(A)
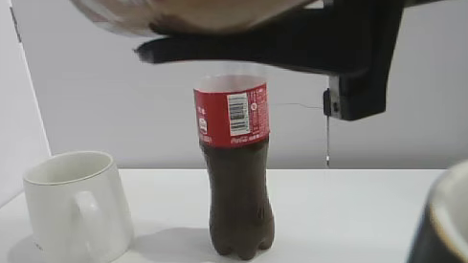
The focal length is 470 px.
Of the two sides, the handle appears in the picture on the left.
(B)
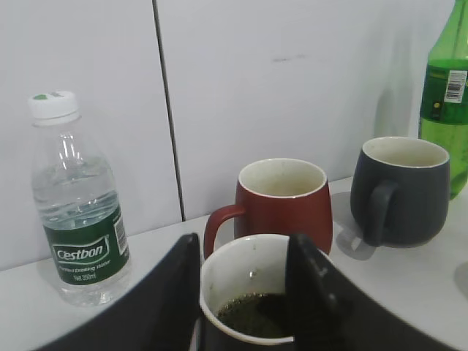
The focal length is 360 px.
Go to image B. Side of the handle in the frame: right.
